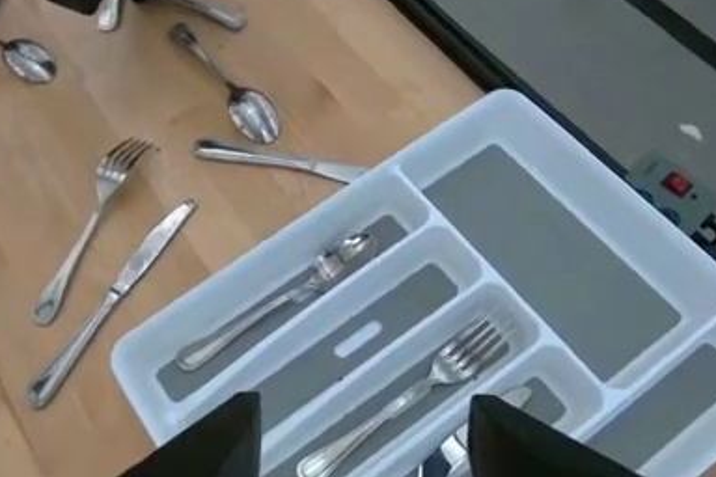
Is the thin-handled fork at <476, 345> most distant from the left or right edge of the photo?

left

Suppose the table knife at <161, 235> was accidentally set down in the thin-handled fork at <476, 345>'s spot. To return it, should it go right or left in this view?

left

